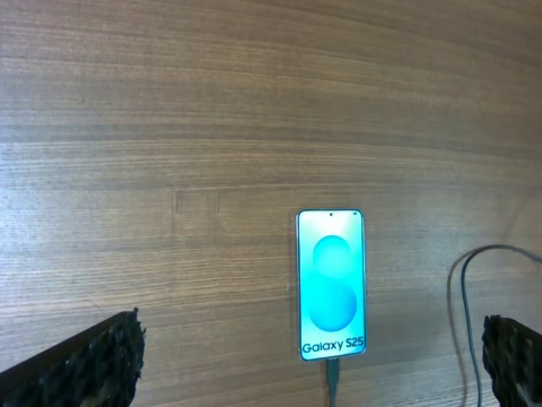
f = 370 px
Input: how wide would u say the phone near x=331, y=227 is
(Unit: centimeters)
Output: about 6.8 cm
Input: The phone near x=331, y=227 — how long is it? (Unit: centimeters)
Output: about 14.6 cm
